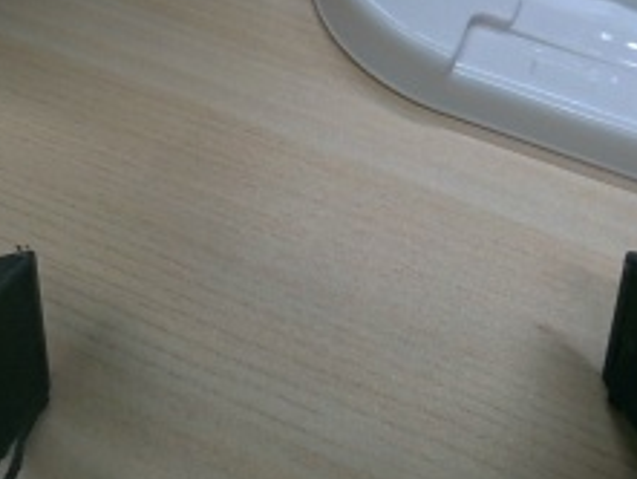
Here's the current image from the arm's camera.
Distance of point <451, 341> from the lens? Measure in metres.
0.106
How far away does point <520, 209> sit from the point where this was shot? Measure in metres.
0.119
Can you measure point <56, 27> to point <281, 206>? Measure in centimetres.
6.7
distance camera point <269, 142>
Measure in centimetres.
12.3
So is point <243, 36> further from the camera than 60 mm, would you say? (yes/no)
yes
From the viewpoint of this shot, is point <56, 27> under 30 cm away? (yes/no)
yes
